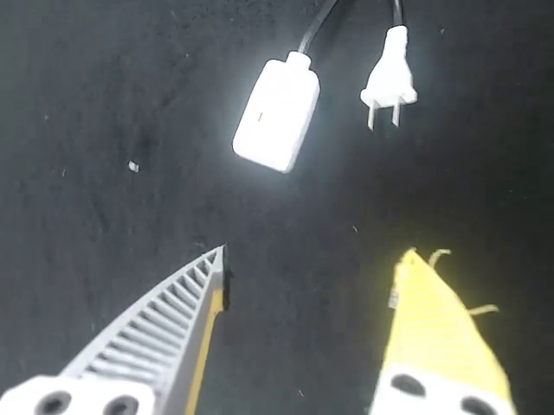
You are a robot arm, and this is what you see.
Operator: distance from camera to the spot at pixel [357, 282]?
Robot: about 19.1 centimeters
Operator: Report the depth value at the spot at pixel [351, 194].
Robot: about 19.3 centimeters
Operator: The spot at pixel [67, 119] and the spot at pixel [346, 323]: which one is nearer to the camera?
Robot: the spot at pixel [346, 323]
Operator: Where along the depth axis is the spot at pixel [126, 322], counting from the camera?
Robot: about 9.2 centimeters
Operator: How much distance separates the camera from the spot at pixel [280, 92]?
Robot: about 17.8 centimeters
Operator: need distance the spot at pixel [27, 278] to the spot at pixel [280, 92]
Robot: about 18.6 centimeters
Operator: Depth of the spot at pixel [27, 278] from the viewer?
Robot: about 23.5 centimeters
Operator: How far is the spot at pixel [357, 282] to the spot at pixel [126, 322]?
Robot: about 12.5 centimeters
